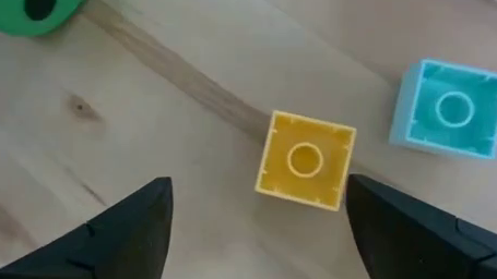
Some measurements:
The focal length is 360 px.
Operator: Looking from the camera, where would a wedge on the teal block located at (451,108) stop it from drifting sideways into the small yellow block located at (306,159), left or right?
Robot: left
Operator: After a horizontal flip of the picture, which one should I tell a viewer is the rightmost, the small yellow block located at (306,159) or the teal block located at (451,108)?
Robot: the small yellow block
